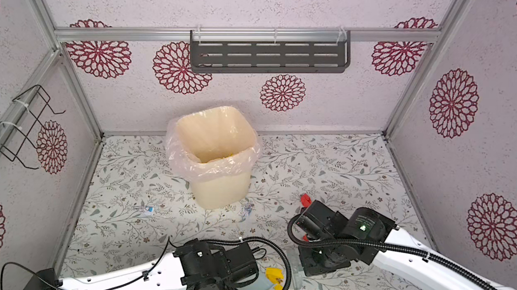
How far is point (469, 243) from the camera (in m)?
0.876
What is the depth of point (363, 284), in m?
0.865
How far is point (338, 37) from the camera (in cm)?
93.5
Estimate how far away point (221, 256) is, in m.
0.572
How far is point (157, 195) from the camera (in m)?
1.053
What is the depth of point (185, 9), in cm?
89.9
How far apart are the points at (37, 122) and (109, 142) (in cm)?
38.2
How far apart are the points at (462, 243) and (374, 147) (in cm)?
43.5
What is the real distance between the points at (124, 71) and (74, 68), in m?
0.162
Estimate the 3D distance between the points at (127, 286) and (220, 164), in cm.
40.8
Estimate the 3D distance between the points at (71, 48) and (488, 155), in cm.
126.1
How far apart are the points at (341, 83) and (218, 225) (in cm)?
67.8
